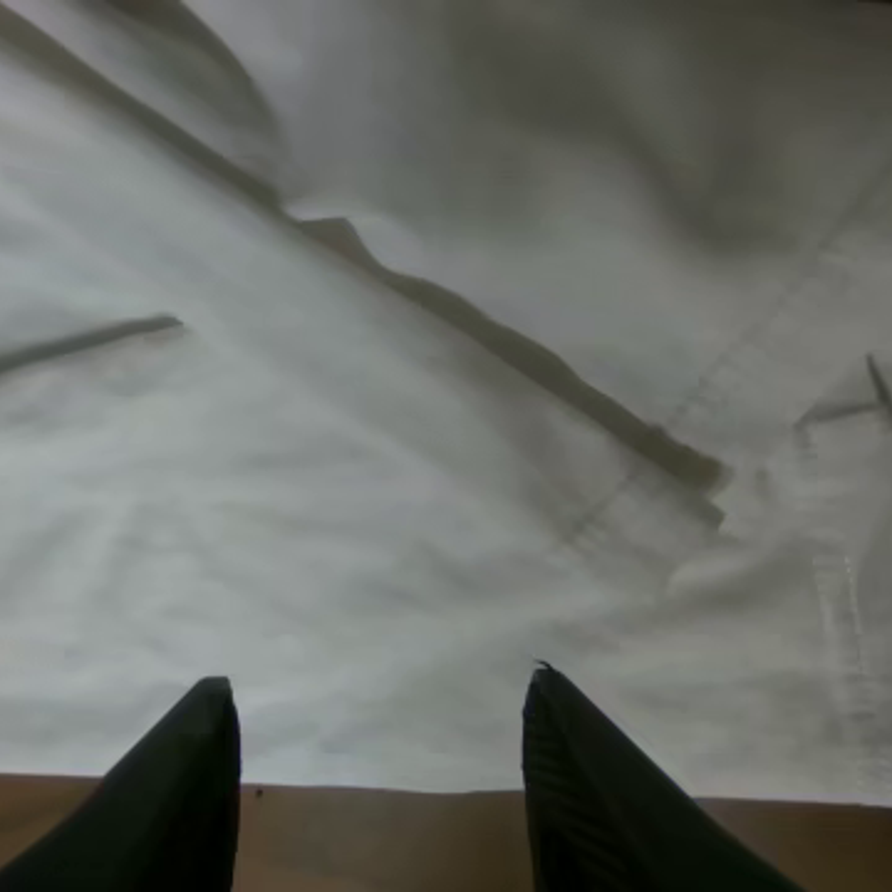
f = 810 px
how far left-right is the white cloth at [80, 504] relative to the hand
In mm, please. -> 75 mm left
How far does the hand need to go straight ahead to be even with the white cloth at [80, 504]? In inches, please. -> 4.2 in
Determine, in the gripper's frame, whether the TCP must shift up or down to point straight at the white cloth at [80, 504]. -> down
